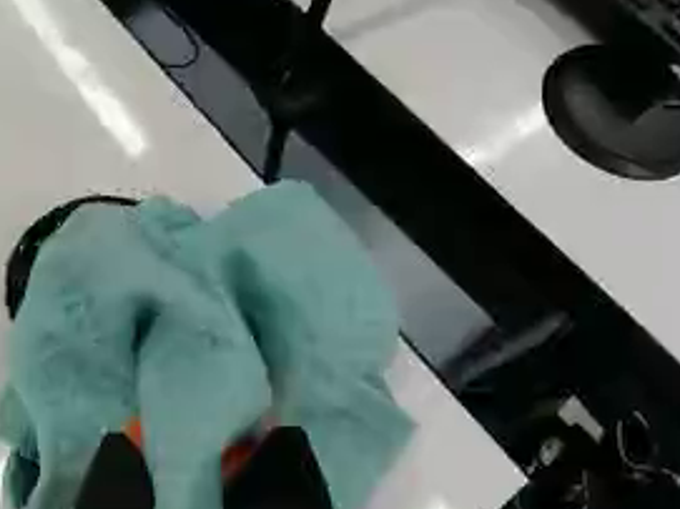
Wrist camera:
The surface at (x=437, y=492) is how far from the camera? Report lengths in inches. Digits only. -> 10
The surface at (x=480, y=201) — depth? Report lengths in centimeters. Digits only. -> 34
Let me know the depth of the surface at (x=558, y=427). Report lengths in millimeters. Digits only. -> 963
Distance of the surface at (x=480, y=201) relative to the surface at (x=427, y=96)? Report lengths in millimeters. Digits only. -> 64
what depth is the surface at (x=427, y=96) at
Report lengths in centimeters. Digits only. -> 35
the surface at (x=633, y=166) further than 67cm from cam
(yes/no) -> No
